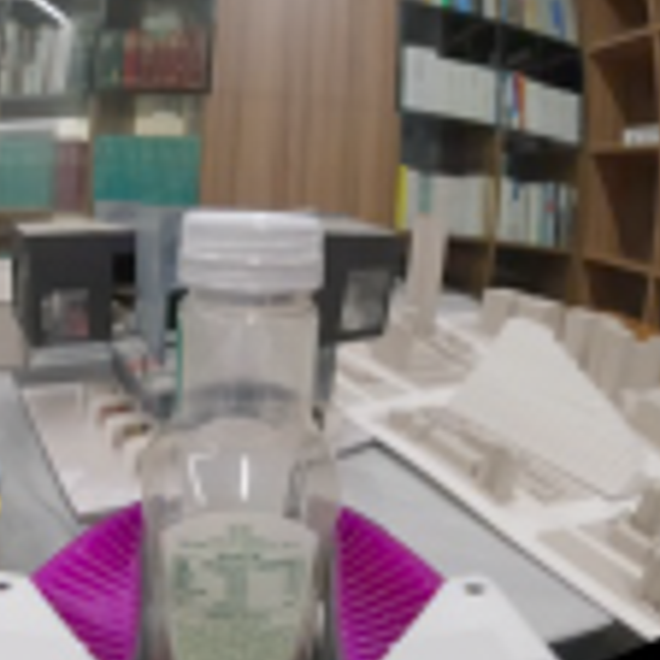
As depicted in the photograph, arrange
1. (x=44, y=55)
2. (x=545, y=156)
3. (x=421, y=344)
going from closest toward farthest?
(x=421, y=344) → (x=44, y=55) → (x=545, y=156)

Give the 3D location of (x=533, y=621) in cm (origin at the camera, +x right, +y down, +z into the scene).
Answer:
(13.6, 18.1, 26.5)

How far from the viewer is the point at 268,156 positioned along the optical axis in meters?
1.886

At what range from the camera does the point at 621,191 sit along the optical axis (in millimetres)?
2152

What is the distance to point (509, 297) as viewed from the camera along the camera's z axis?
91.9 cm

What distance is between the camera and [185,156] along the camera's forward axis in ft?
6.080

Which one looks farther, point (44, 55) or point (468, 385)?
point (44, 55)

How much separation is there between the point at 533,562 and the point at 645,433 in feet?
1.030

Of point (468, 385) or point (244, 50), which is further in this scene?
point (244, 50)

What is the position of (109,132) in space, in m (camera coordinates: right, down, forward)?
(-0.846, -0.780, 1.785)

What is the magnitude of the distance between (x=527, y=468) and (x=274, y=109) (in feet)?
5.721

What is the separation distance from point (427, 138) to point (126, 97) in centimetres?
141.2

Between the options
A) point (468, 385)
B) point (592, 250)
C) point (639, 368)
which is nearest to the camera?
point (468, 385)

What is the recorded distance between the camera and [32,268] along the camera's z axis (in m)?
0.367

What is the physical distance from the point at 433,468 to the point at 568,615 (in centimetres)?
19.1

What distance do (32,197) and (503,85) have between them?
2.061 meters

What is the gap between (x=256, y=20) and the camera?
1.744 meters

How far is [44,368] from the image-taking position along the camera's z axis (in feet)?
1.837

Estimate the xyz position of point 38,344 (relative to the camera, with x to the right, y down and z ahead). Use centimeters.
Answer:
(-24.3, 1.5, 38.5)

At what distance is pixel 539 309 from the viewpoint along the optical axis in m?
0.835

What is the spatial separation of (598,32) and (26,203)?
8.985ft

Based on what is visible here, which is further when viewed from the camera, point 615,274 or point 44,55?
point 615,274

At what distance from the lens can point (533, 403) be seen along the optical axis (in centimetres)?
51.3
